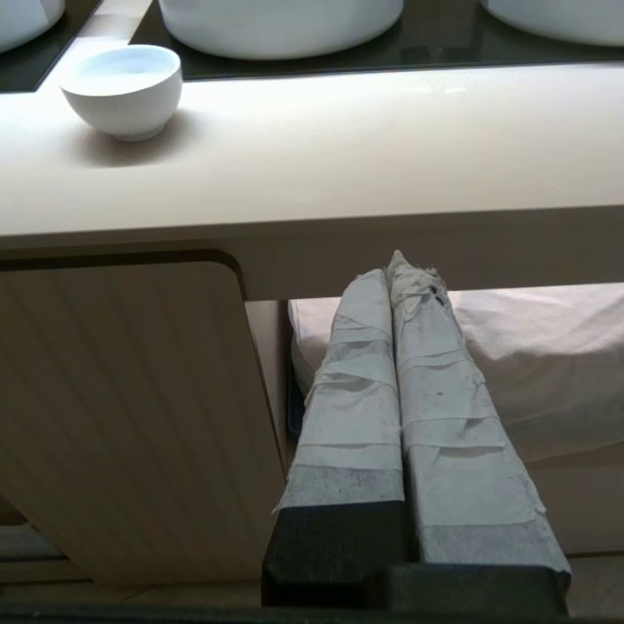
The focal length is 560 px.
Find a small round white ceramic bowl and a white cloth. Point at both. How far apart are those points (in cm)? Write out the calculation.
Small round white ceramic bowl: at (104, 76), depth ≈ 54.3 cm
White cloth: at (616, 362), depth ≈ 74.8 cm
Gap across the image ≈ 67.1 cm
Depth gap = 74.8 - 54.3 = 20.5 cm
Total distance = √(gap across the image² + depth gap²) = √(67.1² + 20.5²) = 70.2 cm
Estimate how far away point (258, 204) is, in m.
0.464
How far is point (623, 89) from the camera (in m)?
0.592
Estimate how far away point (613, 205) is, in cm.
45.1
